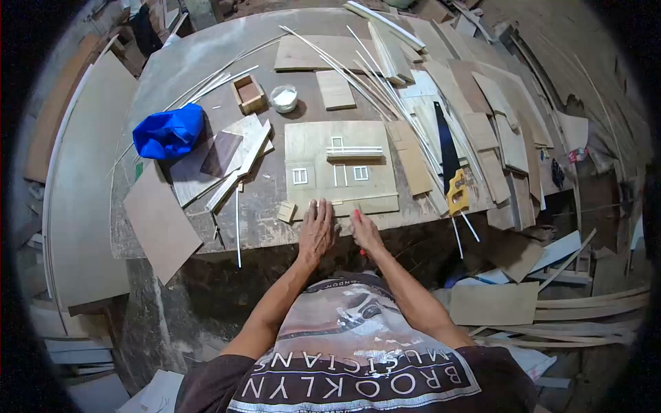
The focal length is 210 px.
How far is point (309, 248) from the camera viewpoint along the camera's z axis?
52.7 centimetres

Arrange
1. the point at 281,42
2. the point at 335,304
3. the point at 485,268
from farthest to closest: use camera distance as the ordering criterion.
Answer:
the point at 485,268 > the point at 281,42 > the point at 335,304

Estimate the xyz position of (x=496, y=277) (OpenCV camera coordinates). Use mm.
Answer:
(1237, 512, 1242)

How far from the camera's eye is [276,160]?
2.034 feet

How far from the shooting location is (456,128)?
28.24 inches

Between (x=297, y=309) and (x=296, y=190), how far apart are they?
0.35 m

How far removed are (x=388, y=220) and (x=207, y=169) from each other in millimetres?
603

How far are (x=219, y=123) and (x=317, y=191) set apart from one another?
0.42 meters

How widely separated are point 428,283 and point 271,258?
1.18 metres

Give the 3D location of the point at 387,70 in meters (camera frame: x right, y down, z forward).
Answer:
(0.195, -0.545, 0.669)

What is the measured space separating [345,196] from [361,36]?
2.434 ft

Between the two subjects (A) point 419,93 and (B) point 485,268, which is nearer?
(A) point 419,93

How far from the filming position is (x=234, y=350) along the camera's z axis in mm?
243

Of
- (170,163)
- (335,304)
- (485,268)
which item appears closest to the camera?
(335,304)

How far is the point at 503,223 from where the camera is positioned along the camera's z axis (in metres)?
0.69

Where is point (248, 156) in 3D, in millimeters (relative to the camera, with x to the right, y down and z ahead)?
(-268, -169, 589)

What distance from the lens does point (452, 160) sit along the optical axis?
2.166 ft

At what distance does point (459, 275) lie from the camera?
4.571 ft

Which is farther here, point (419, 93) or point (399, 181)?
point (419, 93)

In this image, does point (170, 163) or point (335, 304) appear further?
point (170, 163)

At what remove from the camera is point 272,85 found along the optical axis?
0.65 metres

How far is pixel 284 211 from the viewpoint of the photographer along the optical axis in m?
0.60

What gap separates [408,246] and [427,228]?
18.7 centimetres
